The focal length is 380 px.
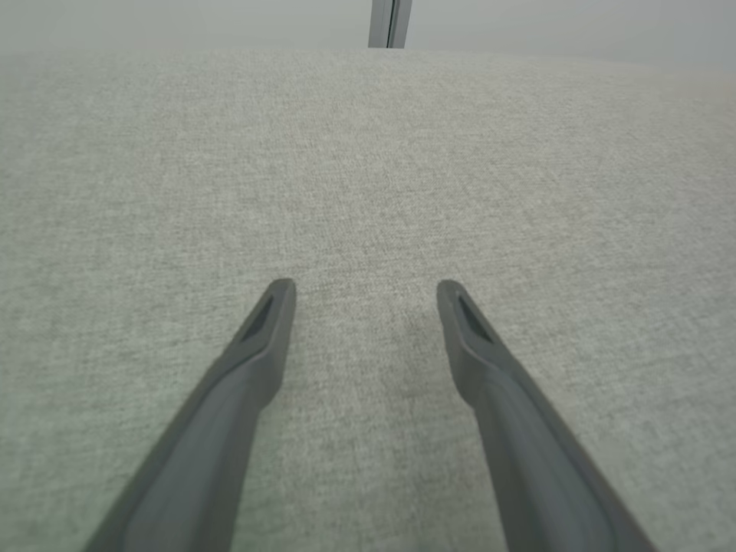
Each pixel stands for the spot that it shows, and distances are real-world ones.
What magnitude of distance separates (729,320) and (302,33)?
60.5 cm

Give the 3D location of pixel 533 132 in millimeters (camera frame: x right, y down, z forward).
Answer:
(91, -79, 202)

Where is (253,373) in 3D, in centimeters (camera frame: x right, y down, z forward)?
(-2.3, 2.0, 7.8)

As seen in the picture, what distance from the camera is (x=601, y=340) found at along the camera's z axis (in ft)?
0.394

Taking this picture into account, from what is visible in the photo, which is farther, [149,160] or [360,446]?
[149,160]

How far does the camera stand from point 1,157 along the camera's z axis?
15.8 cm

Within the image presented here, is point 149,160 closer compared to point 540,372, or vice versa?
point 540,372

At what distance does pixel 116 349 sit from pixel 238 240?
0.163ft

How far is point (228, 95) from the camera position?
208mm

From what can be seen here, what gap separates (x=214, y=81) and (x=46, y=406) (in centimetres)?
19.5

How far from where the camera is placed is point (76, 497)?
0.084 metres

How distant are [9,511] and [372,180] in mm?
147

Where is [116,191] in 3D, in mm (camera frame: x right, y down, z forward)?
(-97, -33, 147)

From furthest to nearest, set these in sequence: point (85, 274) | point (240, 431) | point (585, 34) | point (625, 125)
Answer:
point (585, 34), point (625, 125), point (85, 274), point (240, 431)

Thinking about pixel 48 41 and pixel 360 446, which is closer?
pixel 360 446

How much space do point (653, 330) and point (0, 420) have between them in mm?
190

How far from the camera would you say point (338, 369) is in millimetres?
107

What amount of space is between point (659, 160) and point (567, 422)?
17.0cm

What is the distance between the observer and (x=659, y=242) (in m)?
0.151

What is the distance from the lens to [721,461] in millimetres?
100

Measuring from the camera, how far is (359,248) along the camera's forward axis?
136 millimetres

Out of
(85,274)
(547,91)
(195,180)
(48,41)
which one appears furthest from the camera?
(48,41)

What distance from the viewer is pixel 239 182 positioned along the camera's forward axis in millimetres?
155
